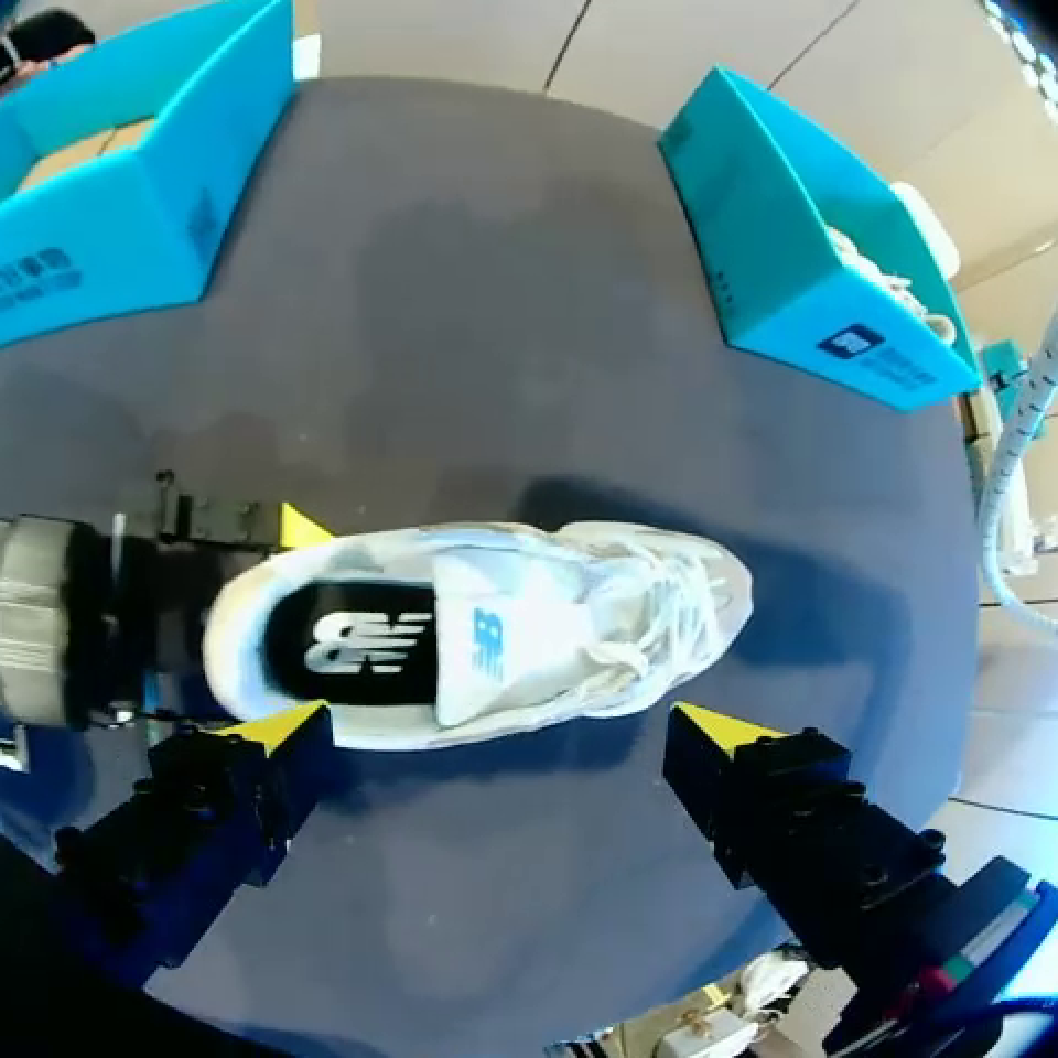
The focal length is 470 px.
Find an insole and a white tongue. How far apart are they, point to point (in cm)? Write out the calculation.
Insole: pixel (347, 640), depth: about 20.3 cm
White tongue: pixel (512, 618), depth: about 16.4 cm
Offset in the image plane: about 7.8 cm
Depth offset = 20.3 - 16.4 = 3.9 cm
Straight-line distance = sqrt(offset in the image plane^2 + depth offset^2) = sqrt(7.8^2 + 3.9^2) = 8.7 cm
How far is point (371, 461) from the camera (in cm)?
25.7
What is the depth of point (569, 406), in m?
0.292
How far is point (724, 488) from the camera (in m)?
0.319
